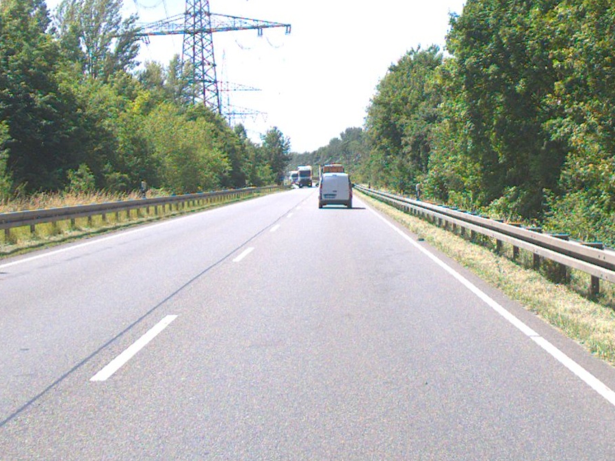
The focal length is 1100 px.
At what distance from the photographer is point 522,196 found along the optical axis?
1628 inches

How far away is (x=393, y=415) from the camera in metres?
7.19

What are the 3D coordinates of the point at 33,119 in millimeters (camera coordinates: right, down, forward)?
(-12723, -4952, 51773)

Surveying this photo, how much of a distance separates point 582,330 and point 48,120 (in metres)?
45.8

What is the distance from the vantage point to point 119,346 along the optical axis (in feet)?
32.6

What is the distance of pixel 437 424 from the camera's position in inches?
273

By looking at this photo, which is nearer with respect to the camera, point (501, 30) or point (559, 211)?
point (559, 211)

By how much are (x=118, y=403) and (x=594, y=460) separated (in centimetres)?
317

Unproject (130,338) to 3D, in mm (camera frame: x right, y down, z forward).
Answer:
(-1644, 959, 10447)

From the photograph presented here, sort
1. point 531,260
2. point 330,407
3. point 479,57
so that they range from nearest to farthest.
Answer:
point 330,407, point 531,260, point 479,57

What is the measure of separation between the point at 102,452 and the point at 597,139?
20570 mm

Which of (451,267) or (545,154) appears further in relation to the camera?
(545,154)

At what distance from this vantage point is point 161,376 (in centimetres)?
850

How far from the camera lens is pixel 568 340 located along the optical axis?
10.5 meters

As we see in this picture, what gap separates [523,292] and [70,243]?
14.0 m

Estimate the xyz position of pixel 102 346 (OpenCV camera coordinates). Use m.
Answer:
(-1.83, 0.98, 10.02)

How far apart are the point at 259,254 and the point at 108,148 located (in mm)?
36817

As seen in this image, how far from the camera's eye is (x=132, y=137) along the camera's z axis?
61.2 metres

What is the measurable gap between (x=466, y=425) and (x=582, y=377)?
1.99 meters

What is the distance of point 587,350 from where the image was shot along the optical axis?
1000 centimetres

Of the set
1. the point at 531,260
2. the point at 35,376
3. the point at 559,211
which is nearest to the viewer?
the point at 35,376

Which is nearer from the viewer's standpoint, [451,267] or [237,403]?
[237,403]

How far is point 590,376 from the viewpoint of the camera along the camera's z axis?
28.3 feet
